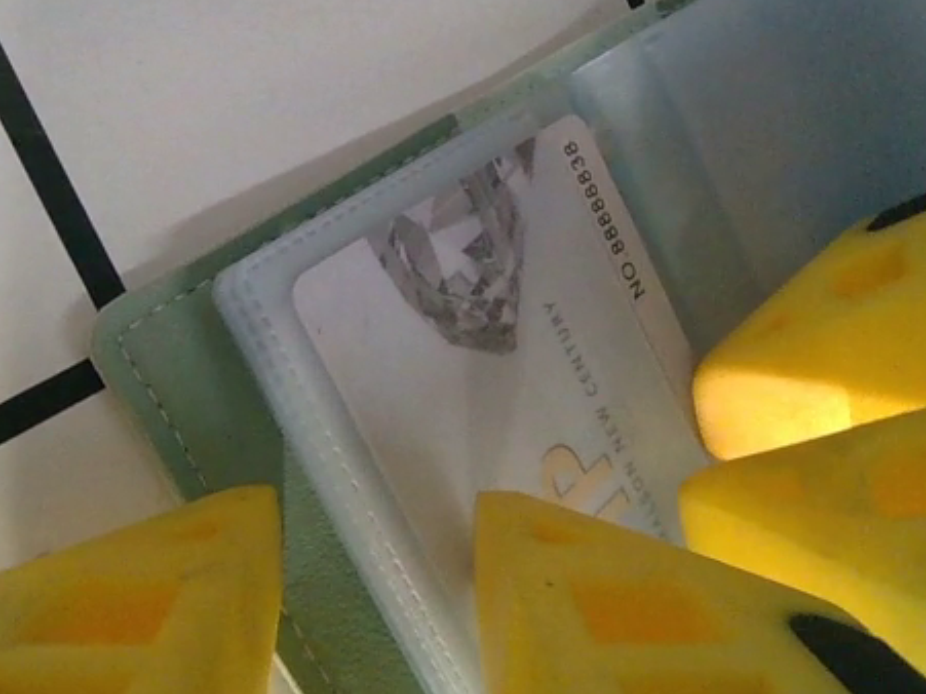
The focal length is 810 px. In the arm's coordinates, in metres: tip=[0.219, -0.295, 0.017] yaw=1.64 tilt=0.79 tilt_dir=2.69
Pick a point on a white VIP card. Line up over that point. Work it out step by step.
White VIP card: pixel (499, 341)
Going straight down, the gripper lands at: (373, 530)
Gap right in the image ≈ 0.018 m
Gap up in the image ≈ 0.022 m
Image right, in the arm's axes = (cos(yaw), sin(yaw)) = (cos(1.64), sin(1.64)) = (-0.069, 0.998)
Image up, in the arm's axes = (-sin(yaw), cos(yaw)) = (-0.998, -0.069)
Move = gap right · image right + gap up · image up = 0.018 · (-0.069, 0.998) + 0.022 · (-0.998, -0.069) = (-0.023, 0.016) m
Target = tip + move = (0.219, -0.295) + (-0.023, 0.016) = (0.196, -0.279) m
Distance to move = √((-0.023)² + 0.016²) = 0.028 m
Lined up already (within 0.02 m)? 0.028 ≥ 0.02, so no
